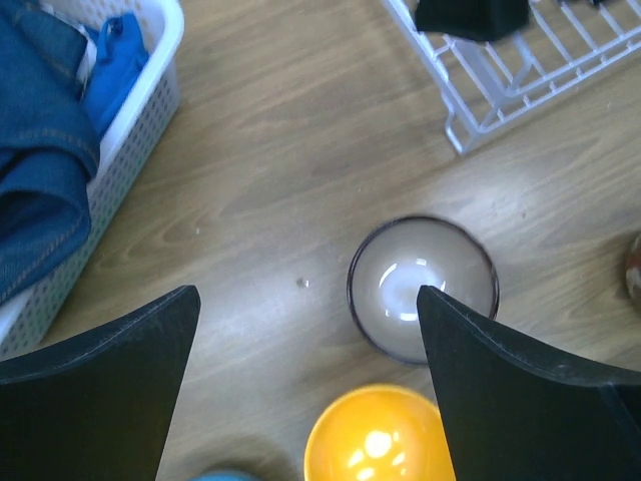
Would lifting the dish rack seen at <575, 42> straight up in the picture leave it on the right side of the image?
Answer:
yes
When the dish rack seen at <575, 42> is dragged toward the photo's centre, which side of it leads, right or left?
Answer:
left
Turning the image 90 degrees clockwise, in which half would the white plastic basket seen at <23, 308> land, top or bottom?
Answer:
top
